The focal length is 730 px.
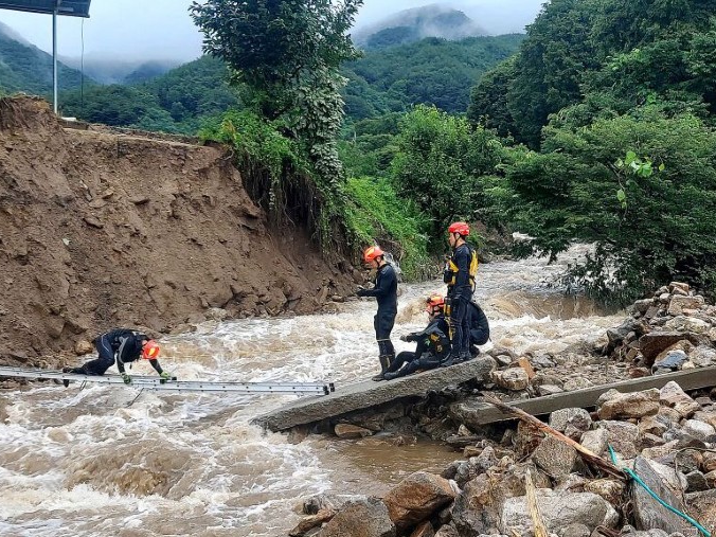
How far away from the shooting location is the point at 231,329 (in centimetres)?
1283

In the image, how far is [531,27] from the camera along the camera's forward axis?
34498 millimetres

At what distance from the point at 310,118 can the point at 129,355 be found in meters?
8.89

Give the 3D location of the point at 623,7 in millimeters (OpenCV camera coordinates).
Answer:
(8430, -8280, 23266)

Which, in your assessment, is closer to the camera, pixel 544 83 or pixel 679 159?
pixel 679 159

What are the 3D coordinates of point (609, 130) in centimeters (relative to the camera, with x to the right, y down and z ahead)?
(522, -286, 1520)

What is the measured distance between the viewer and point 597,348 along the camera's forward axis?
9.79 m

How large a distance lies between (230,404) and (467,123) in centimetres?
1893

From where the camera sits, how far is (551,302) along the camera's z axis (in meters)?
15.7

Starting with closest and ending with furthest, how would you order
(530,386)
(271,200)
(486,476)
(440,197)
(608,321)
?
1. (486,476)
2. (530,386)
3. (608,321)
4. (271,200)
5. (440,197)

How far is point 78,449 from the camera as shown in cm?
714

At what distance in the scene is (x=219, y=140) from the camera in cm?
1546

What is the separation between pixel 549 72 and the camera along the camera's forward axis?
32156mm

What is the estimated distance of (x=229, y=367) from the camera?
10885mm

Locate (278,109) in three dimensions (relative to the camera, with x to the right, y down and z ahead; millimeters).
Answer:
(-1800, -3573, 16409)

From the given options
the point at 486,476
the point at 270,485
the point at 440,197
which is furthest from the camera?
the point at 440,197

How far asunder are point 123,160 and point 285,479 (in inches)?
355

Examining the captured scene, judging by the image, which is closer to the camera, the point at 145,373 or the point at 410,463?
the point at 410,463

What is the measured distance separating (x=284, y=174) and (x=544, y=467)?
38.3ft

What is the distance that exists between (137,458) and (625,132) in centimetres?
1206

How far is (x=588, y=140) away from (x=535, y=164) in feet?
4.06

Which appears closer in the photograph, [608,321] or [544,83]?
[608,321]

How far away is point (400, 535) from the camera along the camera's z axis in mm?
4862
